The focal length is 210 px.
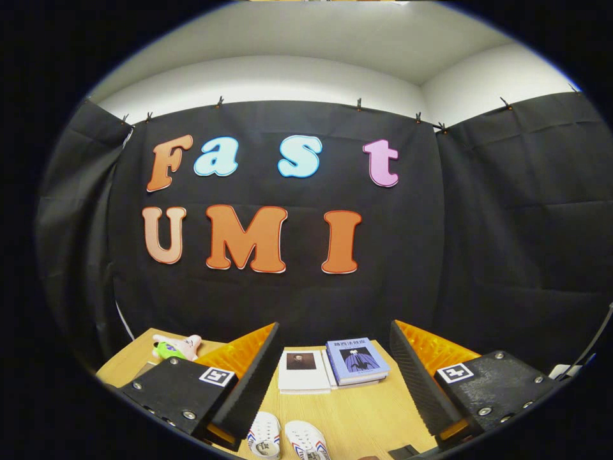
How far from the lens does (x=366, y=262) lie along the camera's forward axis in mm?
893

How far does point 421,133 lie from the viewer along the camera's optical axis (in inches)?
38.37

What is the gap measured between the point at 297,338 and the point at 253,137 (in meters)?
1.094

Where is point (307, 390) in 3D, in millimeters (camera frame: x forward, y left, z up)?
(443, 22, -541)

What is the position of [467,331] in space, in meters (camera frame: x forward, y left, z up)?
(0.666, -0.748, -0.559)

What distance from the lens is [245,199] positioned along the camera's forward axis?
0.874m

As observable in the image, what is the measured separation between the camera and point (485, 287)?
2.135 feet

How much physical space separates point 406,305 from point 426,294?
129mm

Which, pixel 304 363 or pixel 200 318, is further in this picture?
pixel 200 318

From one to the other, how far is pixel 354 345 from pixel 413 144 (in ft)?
3.785

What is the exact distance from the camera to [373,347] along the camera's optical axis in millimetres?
584

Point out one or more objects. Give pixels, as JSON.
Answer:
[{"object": "wooden table", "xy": [363, 409]}, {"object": "small plush toy", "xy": [176, 347]}]

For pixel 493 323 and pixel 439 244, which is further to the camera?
pixel 439 244

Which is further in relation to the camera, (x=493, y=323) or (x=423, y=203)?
(x=423, y=203)

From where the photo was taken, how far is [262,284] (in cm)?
85.8

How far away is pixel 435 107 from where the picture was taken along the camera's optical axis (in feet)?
4.059

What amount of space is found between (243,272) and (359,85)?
5.781 feet

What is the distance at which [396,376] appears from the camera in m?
0.492
